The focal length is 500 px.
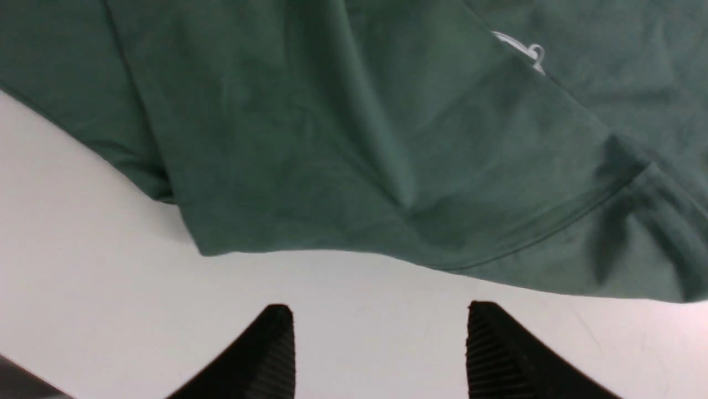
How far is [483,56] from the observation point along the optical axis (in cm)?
26.2

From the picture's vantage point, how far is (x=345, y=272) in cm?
27.4

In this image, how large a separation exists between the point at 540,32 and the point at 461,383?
19.5cm

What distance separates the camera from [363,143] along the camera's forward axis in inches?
10.33

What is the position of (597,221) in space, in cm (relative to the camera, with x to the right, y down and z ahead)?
(12.7, 0.7, 27.5)

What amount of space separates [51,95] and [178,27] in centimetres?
7.4

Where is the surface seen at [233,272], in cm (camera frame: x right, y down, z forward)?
(-7.0, 3.4, 27.0)

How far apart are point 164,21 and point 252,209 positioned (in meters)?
0.104

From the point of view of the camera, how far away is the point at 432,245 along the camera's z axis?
0.270 meters

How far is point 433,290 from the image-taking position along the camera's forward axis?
0.278 m

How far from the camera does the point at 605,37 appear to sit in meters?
0.265

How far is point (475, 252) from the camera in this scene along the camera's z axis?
27.3 cm

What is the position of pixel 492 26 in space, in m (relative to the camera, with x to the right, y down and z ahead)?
(0.066, -0.094, 0.261)

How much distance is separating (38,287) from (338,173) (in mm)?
169

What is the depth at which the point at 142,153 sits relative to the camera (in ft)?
0.860

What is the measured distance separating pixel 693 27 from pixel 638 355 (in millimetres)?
183

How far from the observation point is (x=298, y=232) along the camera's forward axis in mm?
263

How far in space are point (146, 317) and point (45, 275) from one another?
0.186ft
